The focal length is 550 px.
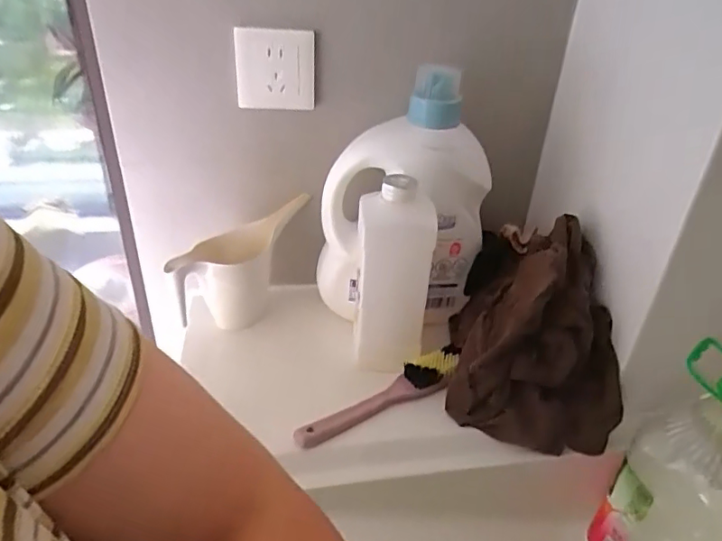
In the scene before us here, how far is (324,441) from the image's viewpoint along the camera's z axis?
1.873 ft

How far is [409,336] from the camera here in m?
0.634

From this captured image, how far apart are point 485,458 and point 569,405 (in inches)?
4.14

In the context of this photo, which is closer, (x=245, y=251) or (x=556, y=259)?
(x=556, y=259)

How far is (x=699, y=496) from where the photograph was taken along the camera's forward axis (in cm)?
46.3

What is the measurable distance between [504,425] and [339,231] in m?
0.289

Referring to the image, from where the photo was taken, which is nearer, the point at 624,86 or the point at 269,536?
the point at 269,536

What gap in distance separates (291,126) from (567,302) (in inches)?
14.41

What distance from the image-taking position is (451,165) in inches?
23.13

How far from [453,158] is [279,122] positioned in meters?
0.210

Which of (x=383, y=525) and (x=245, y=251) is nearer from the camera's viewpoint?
(x=383, y=525)

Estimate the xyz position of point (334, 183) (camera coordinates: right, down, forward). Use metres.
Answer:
(-0.031, -0.103, 0.656)

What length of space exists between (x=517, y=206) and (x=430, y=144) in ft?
1.094

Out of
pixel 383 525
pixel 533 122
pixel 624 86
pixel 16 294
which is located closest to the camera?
pixel 16 294

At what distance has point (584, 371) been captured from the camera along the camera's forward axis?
1.904 ft

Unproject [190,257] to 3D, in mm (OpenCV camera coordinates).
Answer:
(-195, -15, 647)

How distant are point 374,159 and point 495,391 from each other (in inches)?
11.19

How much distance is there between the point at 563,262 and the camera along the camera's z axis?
0.565 m

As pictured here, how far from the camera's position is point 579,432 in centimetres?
56.8

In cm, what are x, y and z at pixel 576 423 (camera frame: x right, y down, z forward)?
(22.7, 16.1, 56.9)

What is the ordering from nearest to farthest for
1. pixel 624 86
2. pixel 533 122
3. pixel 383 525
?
pixel 383 525
pixel 624 86
pixel 533 122

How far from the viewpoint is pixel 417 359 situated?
0.642 metres

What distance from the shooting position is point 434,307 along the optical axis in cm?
69.6
